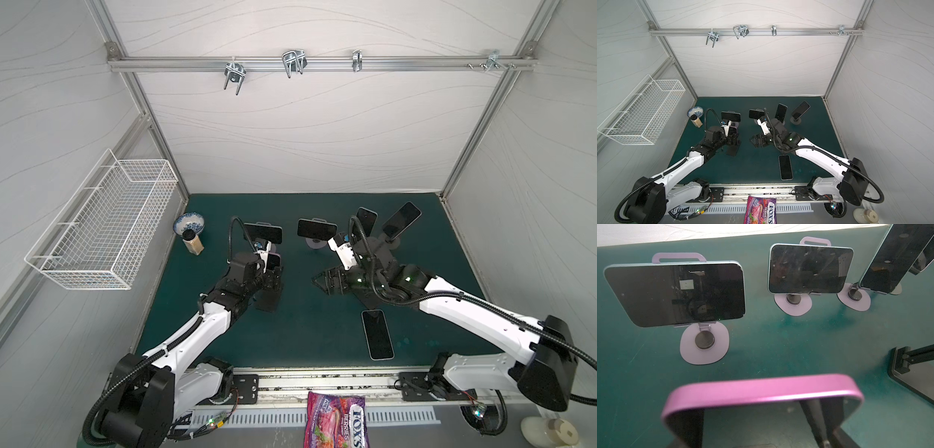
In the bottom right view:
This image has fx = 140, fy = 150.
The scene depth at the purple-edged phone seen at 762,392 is 0.04 m.
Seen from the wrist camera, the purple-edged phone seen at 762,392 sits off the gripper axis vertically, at 0.05 m up.
